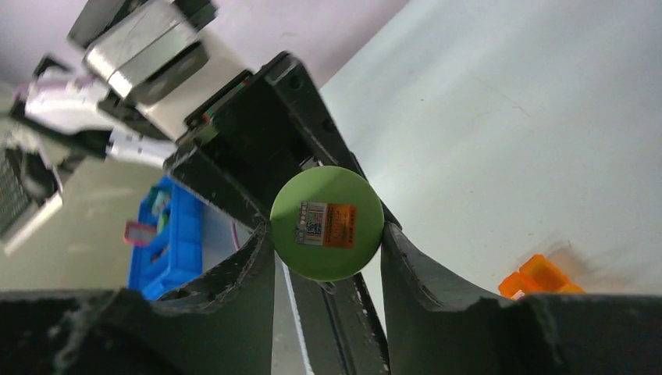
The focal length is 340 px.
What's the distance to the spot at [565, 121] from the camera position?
~39.6 cm
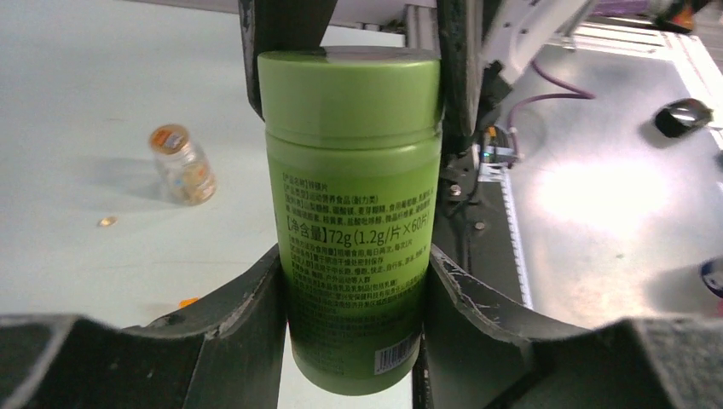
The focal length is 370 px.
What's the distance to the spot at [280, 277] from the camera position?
~11.2 cm
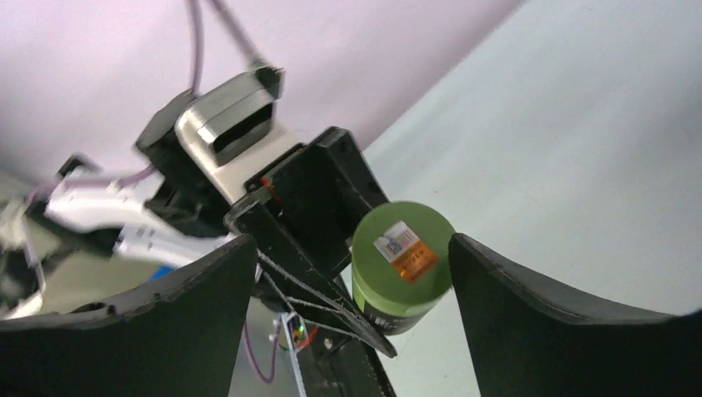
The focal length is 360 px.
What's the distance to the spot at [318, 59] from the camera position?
~71.1 cm
